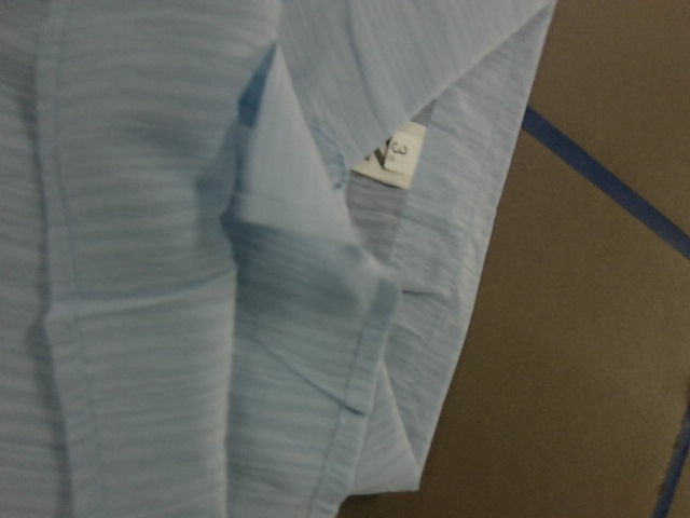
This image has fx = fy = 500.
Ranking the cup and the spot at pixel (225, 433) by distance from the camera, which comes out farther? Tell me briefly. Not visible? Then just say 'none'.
none

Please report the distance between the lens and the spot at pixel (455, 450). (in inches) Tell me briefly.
Somewhere near 7.4 inches.

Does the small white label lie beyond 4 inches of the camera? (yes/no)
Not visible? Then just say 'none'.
Yes.

